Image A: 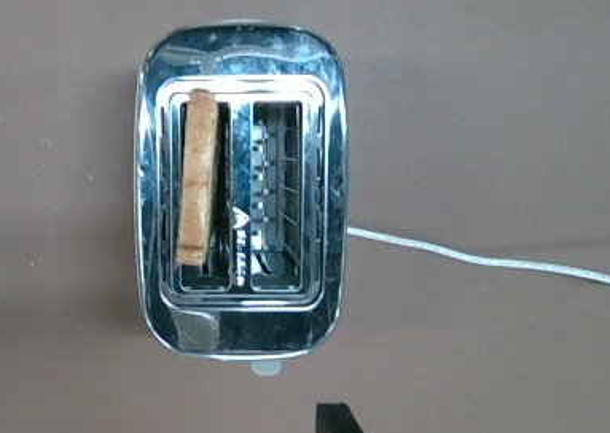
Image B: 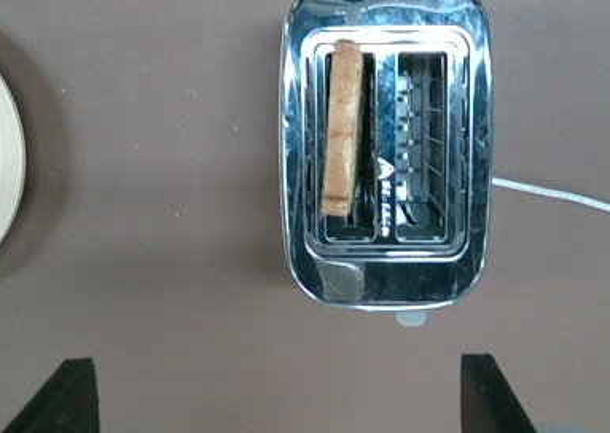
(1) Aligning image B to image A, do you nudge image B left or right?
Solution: Left
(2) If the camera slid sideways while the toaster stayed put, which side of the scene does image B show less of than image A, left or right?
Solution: Right
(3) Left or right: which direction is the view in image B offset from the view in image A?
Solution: Left
